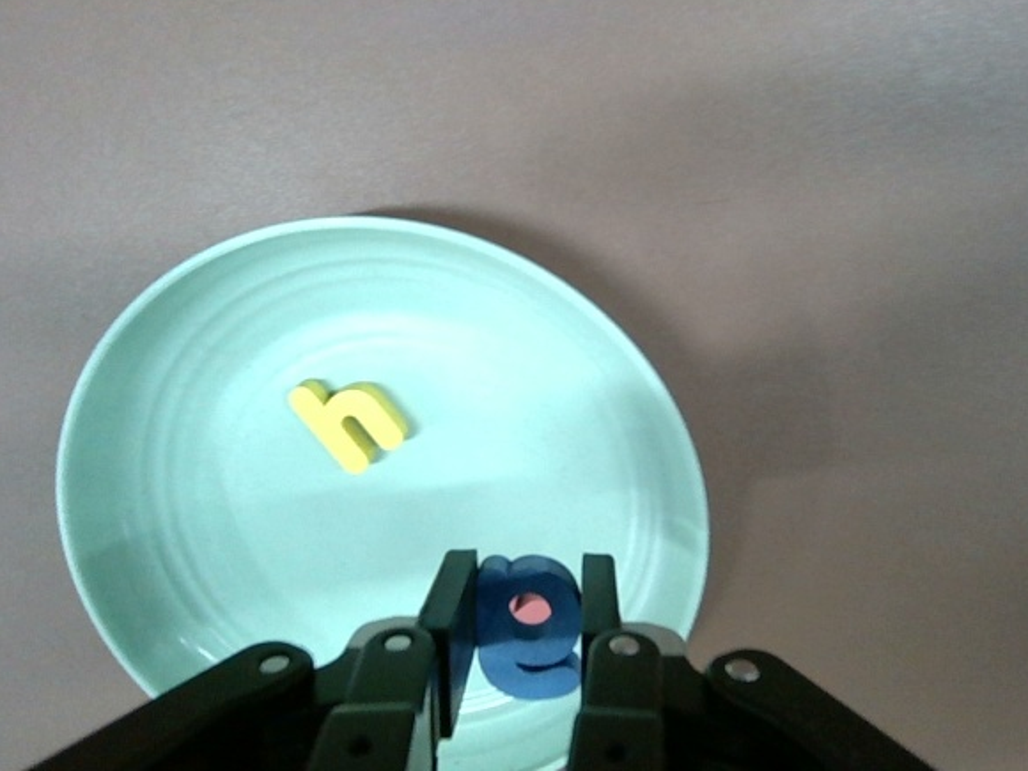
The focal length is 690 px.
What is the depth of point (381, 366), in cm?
21.6
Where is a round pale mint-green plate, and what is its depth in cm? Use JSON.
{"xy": [220, 536], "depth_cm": 23.5}
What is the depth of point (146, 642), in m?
0.228
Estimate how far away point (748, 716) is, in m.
0.101
